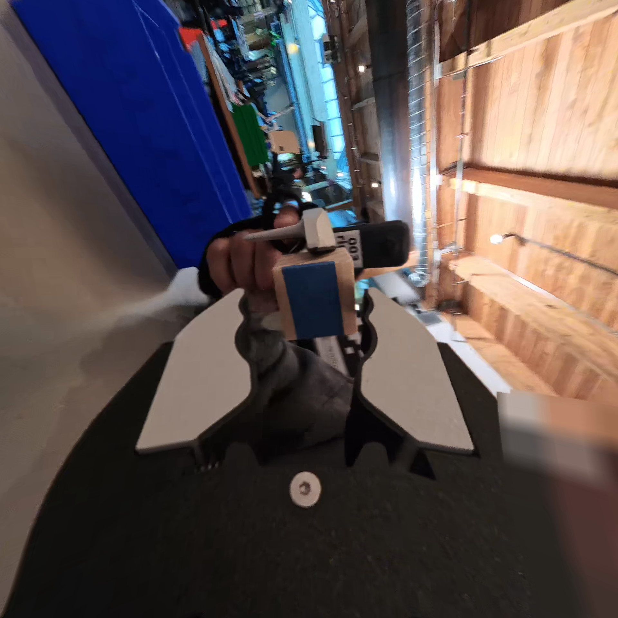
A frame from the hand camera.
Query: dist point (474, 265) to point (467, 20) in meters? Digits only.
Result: 2.78
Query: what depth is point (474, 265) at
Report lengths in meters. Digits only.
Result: 3.91
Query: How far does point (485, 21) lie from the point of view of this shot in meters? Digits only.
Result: 2.75
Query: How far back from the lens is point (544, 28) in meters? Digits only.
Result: 1.97
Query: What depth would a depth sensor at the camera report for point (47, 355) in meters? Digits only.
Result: 0.17
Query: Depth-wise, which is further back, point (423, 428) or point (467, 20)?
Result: point (467, 20)
